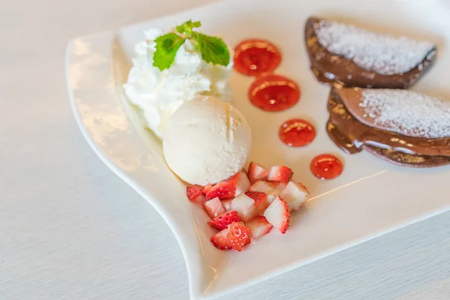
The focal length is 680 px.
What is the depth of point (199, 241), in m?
0.361
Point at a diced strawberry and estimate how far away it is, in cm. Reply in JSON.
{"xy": [278, 214], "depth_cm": 36.4}
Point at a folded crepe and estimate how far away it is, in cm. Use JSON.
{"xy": [365, 56], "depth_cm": 44.8}
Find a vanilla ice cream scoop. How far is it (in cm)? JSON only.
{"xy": [206, 141], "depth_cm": 38.5}
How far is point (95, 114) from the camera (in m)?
0.409
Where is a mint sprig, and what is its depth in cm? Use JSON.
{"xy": [178, 38], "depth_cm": 40.5}
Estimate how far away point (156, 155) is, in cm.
39.8
